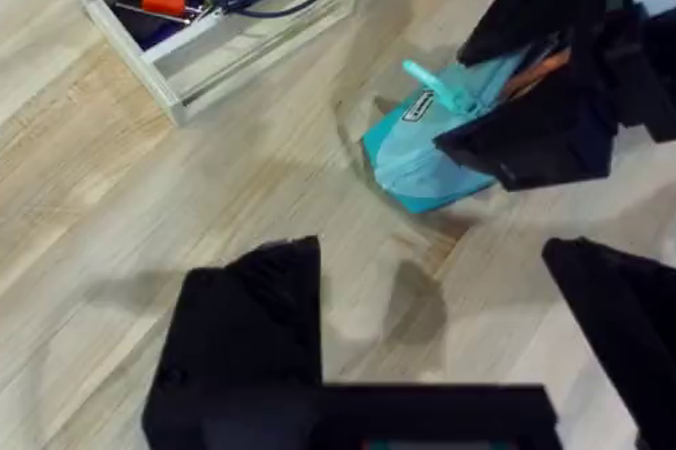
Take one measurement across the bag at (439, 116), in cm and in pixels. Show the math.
Physical size ~ 11.6 cm
Edge pixels: (414, 213), (454, 63)
Size in pixels = sqrt((454 - 414)**2 + (213 - 63)**2) = 155 px
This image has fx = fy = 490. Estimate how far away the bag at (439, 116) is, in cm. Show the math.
Depth = focal length * physical size / size in pixels = 490 * 11.6 / 155 = 36.7 cm
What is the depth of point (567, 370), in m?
0.383
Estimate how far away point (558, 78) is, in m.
0.235
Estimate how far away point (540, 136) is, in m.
0.239
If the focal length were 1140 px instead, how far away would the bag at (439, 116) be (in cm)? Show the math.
Depth = focal length * physical size / size in pixels = 1140 * 11.6 / 155 = 85.3 cm
